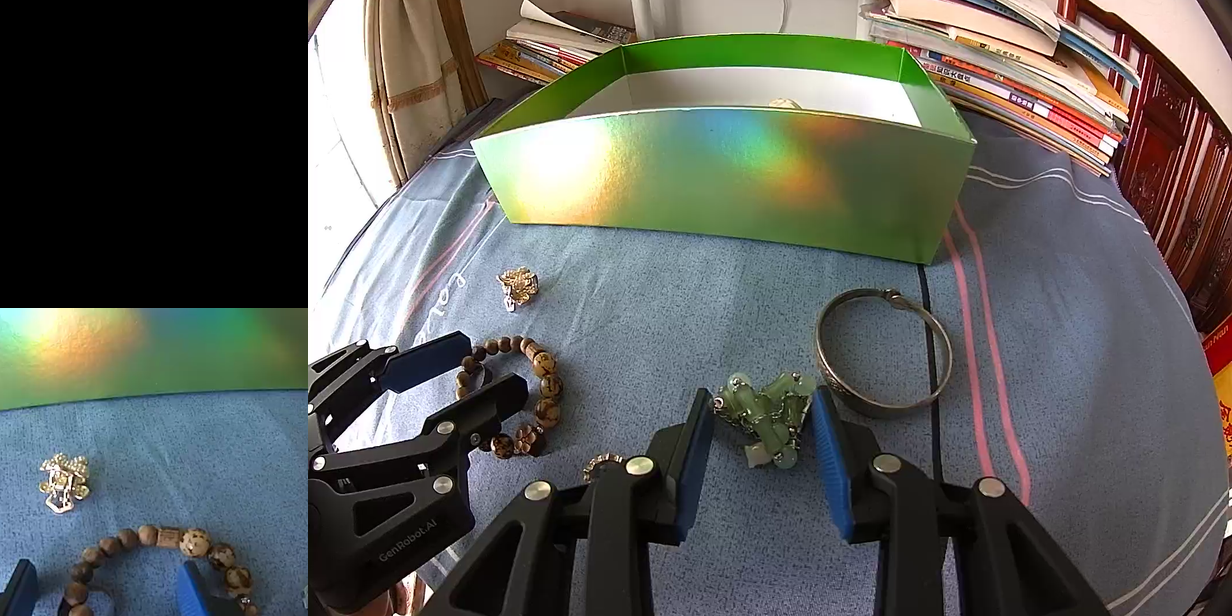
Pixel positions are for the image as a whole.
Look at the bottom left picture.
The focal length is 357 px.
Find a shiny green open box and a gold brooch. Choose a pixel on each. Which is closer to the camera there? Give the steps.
Shiny green open box: at (151, 344), depth ≈ 16.3 cm
Gold brooch: at (65, 482), depth ≈ 14.1 cm
Comparison: 14.1 < 16.3
Closer to the camera: gold brooch
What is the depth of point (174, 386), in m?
0.19
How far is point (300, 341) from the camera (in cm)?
17.0
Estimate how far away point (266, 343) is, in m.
0.17
